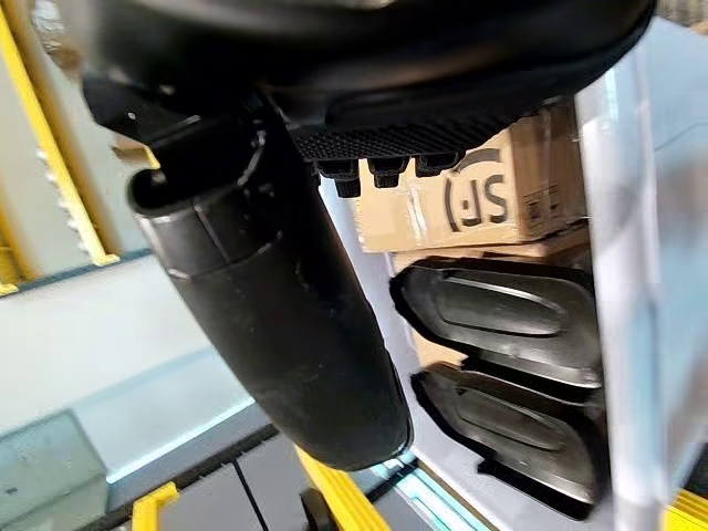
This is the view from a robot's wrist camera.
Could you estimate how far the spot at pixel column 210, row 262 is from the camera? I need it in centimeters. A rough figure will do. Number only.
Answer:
6
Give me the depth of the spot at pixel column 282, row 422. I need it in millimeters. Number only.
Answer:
81
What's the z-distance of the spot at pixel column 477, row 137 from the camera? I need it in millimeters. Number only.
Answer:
70
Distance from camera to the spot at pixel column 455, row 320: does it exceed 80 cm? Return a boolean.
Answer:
false
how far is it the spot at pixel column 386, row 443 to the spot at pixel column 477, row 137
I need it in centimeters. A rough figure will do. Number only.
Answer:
8
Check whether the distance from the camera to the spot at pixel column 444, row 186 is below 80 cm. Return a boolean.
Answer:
true
